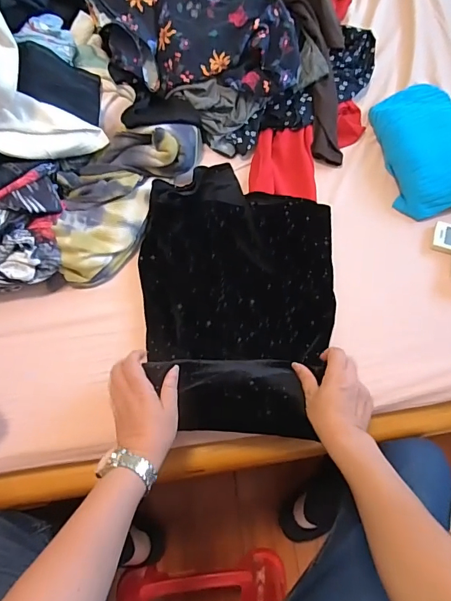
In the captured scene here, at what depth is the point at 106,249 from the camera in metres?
0.683

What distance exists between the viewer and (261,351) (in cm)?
63.9

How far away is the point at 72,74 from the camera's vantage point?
2.315 feet

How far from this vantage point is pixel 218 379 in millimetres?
586

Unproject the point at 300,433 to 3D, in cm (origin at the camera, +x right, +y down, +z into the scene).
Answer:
(10.3, 18.1, 56.9)

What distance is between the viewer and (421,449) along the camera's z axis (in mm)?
616

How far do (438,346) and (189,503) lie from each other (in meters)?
0.697

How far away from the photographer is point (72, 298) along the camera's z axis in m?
0.687

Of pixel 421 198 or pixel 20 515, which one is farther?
pixel 421 198

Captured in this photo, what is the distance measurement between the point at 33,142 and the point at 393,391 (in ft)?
2.376

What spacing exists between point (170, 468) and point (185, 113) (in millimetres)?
615

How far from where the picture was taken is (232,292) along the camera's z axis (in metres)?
0.677

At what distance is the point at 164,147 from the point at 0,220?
0.948ft

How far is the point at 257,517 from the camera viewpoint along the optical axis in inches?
40.01

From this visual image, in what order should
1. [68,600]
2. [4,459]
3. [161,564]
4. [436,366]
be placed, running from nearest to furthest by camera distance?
[68,600]
[4,459]
[436,366]
[161,564]

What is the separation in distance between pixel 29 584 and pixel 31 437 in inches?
11.58

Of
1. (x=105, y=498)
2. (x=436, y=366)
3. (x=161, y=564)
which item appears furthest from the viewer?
(x=161, y=564)

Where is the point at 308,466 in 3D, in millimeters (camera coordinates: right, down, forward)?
(201, 401, 1006)

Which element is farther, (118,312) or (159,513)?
(159,513)

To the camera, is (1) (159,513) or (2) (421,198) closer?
(2) (421,198)

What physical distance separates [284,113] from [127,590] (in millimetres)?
1012

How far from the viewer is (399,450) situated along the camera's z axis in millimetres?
612

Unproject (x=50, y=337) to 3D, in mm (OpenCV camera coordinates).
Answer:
(-286, 60, 677)
